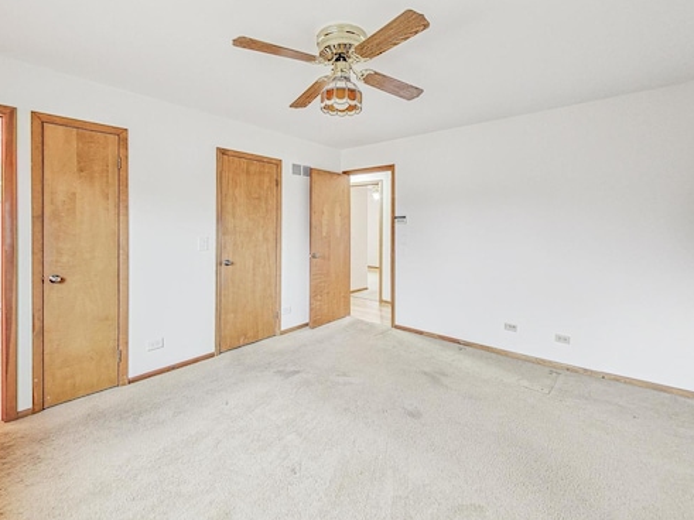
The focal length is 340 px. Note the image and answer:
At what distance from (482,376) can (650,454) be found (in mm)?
1196

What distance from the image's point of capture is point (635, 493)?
182 centimetres

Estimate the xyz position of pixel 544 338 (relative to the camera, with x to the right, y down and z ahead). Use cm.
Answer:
(195, 77, 350)

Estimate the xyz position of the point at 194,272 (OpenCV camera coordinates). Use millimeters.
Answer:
(-1543, 112, 3347)

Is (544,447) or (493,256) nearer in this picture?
(544,447)

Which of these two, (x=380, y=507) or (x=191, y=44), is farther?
(x=191, y=44)

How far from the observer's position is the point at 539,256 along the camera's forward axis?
349cm

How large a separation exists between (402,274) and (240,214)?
7.12 ft

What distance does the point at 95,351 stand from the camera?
2.72 meters

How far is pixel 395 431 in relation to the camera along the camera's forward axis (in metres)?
2.30

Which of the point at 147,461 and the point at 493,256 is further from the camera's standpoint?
the point at 493,256

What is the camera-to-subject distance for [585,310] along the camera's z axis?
129 inches

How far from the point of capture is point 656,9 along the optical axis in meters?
1.82

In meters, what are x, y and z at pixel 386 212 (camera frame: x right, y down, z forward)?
(0.79, -1.00, 7.03)

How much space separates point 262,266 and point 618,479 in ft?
11.1

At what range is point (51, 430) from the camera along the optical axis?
2.22 metres

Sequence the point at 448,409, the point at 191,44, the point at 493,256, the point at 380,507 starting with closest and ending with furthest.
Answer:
the point at 380,507 < the point at 191,44 < the point at 448,409 < the point at 493,256

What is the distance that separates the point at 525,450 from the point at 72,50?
3836 mm

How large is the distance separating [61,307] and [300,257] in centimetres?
251

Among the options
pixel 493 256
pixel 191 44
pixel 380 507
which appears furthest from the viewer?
pixel 493 256

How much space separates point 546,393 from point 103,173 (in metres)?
4.04

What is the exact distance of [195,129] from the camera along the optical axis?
3252mm

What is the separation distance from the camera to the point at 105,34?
1953 millimetres
